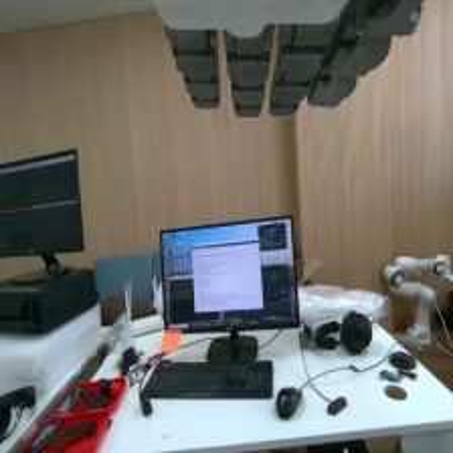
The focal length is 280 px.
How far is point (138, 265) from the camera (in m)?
2.577
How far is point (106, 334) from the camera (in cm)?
113.0
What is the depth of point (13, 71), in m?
2.793
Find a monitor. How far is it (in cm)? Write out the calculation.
Position in the image: (241, 276)
Endpoints: (164, 290), (295, 281)
Size in the image = sqrt((295 - 164)^2 + (290 - 281)^2) = 131 px
True size: about 52.8 cm
Distance from the camera = focal length * true size / size in the image = 280 * 52.8 / 131 = 112.9 cm
